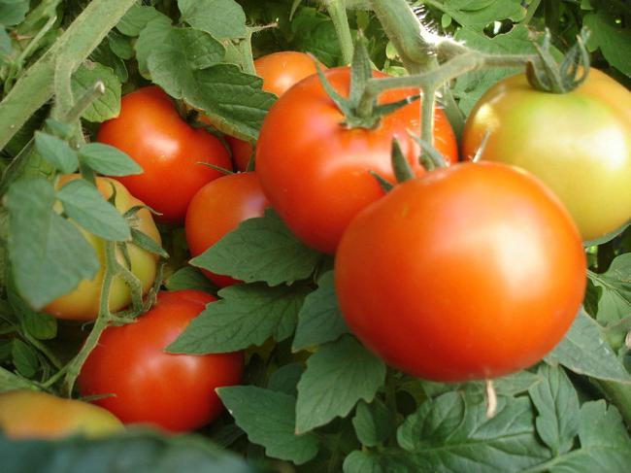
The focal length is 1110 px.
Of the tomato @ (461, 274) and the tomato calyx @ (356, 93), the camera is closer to the tomato.
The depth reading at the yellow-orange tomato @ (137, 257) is 439 mm.
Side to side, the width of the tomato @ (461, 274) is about 72 mm.
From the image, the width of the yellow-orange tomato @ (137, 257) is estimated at 52 mm.
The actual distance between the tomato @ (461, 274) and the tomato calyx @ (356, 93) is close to 84 mm.
